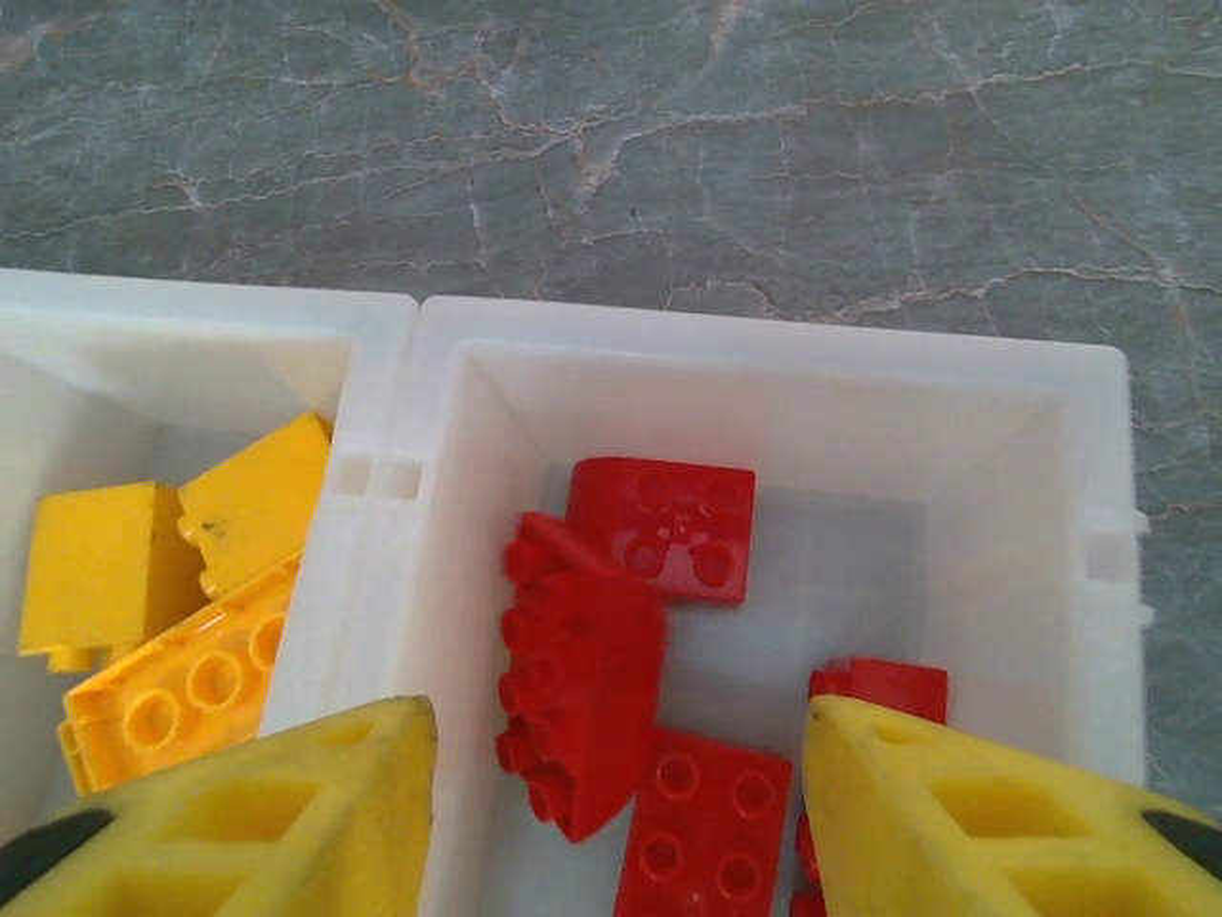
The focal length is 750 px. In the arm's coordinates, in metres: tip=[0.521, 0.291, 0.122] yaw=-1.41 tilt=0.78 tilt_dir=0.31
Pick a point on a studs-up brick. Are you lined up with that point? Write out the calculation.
Studs-up brick: pixel (701, 854)
Spot straight below the gripper: (671, 718)
Gap right in the image ≈ 0.006 m
Gap up in the image ≈ -0.027 m
Image right, in the arm's axes = (cos(yaw), sin(yaw)) = (cos(-1.41), sin(-1.41)) = (0.160, -0.987)
Image up, in the arm's axes = (-sin(yaw), cos(yaw)) = (0.987, 0.160)
Move = gap right × image right + gap up × image up = 0.006 × (0.160, -0.987) + (-0.027) × (0.987, 0.160) = (-0.026, -0.010) m
Goal = tip + move = (0.521, 0.291) + (-0.026, -0.010) = (0.495, 0.281) m
Length of the move = √((-0.026)² + (-0.010)²) = 0.028 m
Lined up (within 0.02 m)? 0.028 ≥ 0.02, so no
